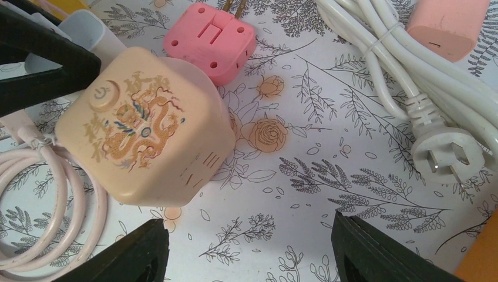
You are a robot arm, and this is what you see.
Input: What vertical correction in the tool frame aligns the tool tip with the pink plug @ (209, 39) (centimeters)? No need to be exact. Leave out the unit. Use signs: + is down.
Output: -6
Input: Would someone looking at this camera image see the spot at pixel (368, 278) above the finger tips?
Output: No
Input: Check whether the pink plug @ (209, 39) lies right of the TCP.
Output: No
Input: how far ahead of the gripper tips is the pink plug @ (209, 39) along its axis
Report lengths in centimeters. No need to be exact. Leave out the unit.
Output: 14
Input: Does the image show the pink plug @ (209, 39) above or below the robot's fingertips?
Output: Above
